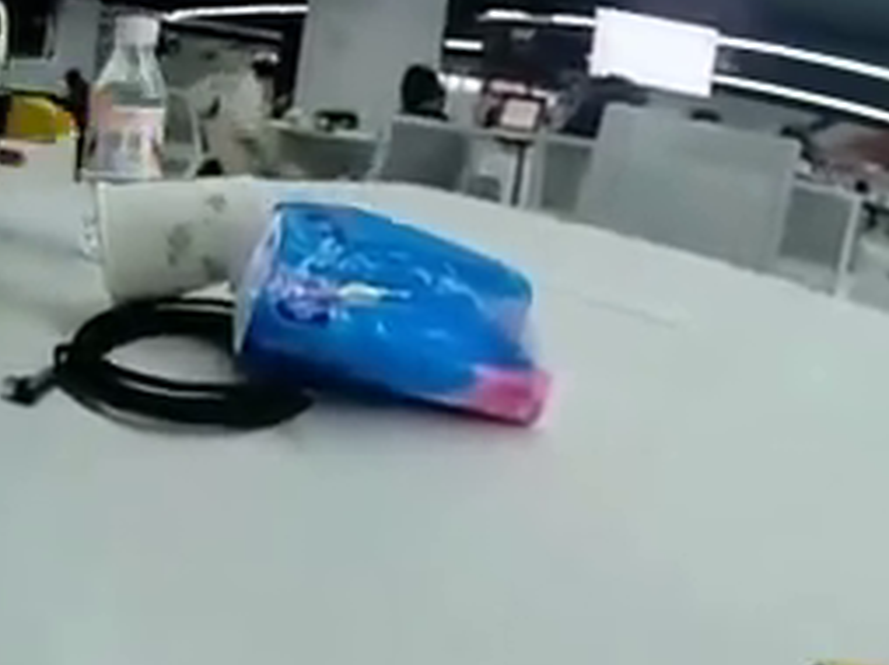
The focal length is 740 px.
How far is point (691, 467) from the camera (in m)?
0.306
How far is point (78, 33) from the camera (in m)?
5.291
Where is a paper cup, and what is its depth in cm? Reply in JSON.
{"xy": [183, 232], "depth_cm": 36.9}
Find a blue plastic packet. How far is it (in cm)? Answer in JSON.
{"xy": [355, 299], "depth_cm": 31.4}
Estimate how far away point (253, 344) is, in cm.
29.8
